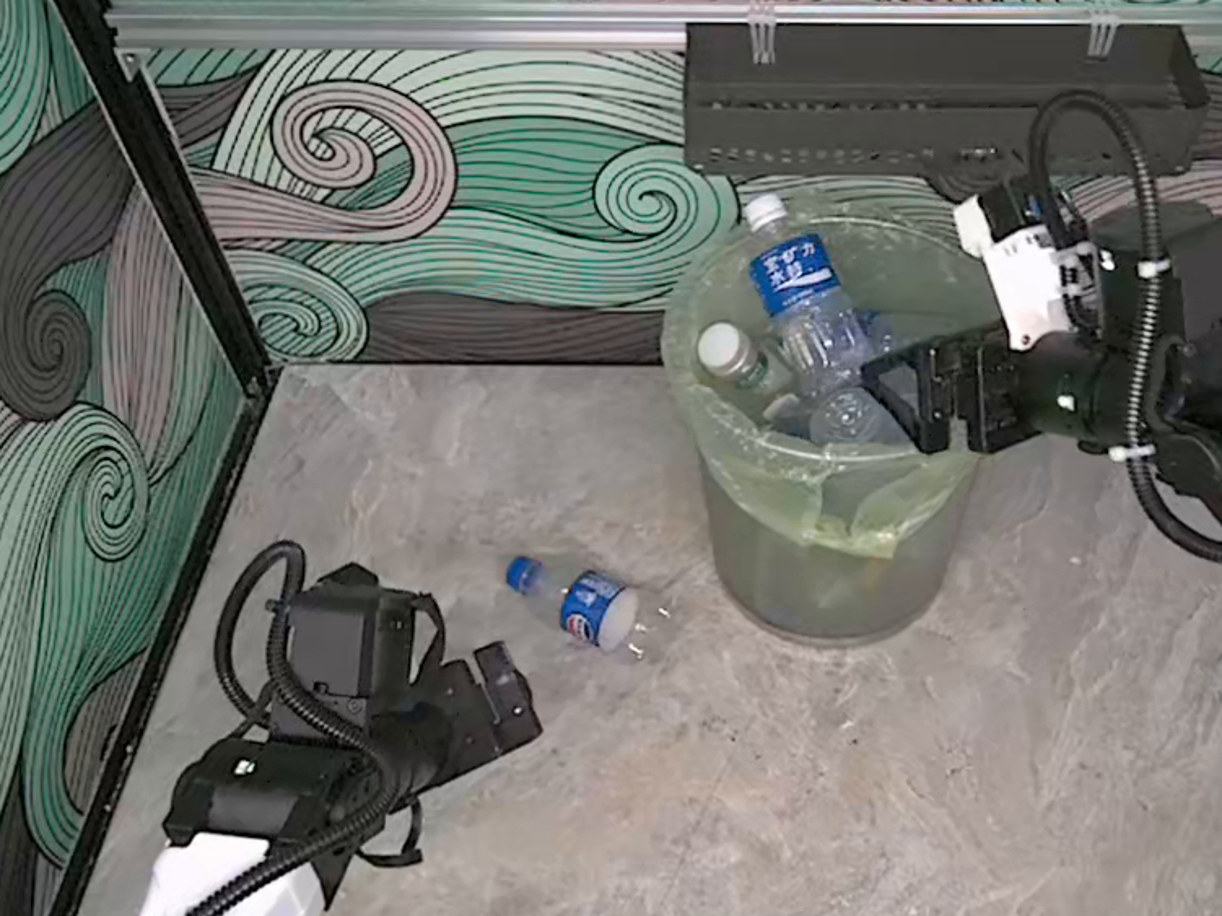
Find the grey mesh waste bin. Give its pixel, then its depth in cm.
(789, 580), 96.5 cm
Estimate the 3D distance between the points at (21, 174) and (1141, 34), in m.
0.88
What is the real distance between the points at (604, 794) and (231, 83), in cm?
68.8
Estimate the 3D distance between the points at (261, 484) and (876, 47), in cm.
70.2
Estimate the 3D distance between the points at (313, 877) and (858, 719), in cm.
52.5
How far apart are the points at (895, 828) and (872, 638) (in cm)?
17.2
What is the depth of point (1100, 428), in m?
0.62
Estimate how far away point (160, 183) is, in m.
1.06
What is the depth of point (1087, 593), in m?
1.06
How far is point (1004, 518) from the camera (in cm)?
111.9
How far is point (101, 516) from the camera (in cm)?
100.2
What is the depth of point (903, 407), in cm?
69.5
